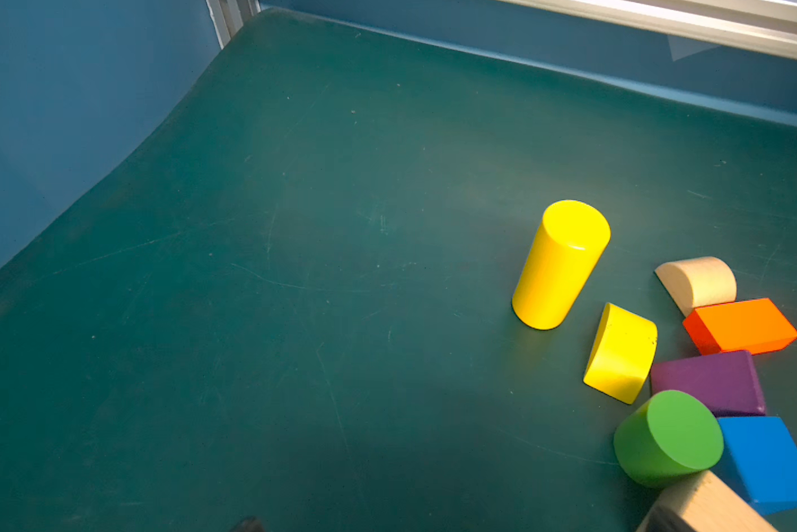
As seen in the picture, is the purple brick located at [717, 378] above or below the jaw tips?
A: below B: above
B
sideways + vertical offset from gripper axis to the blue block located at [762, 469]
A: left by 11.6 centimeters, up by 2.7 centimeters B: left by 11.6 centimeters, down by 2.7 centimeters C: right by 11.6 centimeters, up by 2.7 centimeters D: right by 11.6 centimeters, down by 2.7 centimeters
D
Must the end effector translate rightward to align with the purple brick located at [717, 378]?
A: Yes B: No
A
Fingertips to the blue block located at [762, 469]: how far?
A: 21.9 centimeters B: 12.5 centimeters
B
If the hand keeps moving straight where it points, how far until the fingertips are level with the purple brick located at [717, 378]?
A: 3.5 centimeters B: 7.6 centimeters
B
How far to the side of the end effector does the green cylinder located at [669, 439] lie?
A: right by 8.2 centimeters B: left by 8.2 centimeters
A
